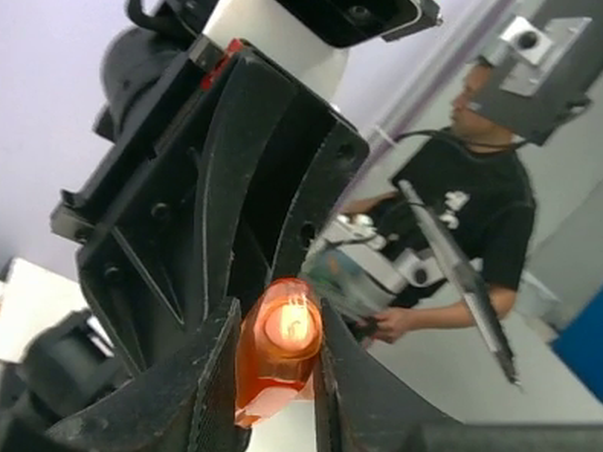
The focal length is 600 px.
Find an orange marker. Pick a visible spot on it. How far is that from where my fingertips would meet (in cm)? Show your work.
Where the fingertips would meet: pixel (271, 338), depth ≈ 14.8 cm
Orange marker: pixel (280, 345), depth ≈ 12.7 cm
Ahead = object depth - fingertip depth = 12.7 - 14.8 = -2.1 cm
Right of the fingertips ≈ 0.3 cm
Down from the fingertips ≈ -0.2 cm
Straight-line distance = √(ahead² + right² + down²) = √((-2.1)² + 0.3² + (-0.2)²) = 2.1 cm
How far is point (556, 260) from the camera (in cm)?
291.3
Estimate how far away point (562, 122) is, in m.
0.651
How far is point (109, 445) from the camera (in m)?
0.064
